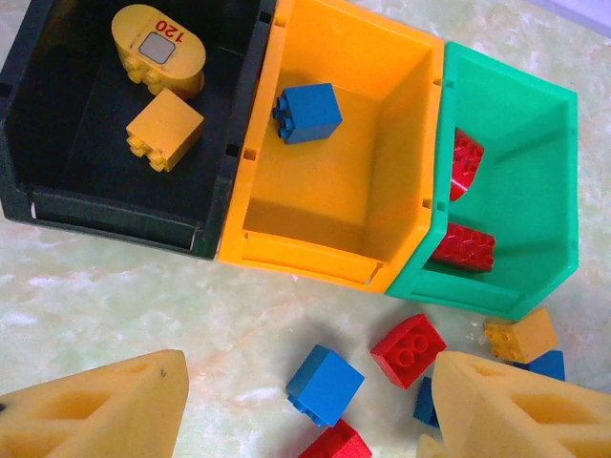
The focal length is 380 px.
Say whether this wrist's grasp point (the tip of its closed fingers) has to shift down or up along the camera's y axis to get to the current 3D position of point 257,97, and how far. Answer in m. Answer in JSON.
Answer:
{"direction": "up", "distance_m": 0.105}

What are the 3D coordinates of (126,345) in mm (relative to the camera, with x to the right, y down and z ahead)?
(-118, 77, 245)

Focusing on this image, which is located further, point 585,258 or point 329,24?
point 585,258

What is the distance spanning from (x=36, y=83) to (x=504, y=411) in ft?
0.802

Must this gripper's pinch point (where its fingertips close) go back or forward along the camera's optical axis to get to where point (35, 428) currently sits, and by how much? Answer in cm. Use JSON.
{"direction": "back", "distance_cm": 3.8}

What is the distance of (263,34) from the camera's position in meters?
0.223

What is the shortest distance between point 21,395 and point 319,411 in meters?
0.207

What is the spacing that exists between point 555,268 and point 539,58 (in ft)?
0.848

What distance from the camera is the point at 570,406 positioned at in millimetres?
63

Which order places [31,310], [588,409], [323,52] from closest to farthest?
1. [588,409]
2. [31,310]
3. [323,52]

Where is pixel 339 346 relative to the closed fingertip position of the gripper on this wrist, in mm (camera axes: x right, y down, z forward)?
(25, 60, 190)

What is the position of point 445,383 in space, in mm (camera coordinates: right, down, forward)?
(32, 36, 86)

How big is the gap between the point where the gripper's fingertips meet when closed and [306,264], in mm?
154

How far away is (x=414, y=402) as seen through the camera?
294 mm

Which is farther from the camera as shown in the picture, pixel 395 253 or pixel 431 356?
pixel 431 356

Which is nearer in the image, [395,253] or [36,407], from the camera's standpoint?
[36,407]

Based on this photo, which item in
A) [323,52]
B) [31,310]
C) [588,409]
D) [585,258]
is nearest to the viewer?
[588,409]

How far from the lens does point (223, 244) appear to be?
231 mm

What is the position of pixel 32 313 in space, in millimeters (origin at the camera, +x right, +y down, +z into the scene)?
(-171, 53, 233)

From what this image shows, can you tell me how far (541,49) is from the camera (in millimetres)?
402

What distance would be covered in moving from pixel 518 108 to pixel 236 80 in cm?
23.0

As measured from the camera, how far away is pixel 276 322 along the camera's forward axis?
0.901 ft

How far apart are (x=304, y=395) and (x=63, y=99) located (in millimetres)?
238

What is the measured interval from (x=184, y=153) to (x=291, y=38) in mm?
114

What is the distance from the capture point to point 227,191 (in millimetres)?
207

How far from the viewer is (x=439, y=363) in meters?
0.089

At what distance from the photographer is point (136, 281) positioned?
0.253 metres
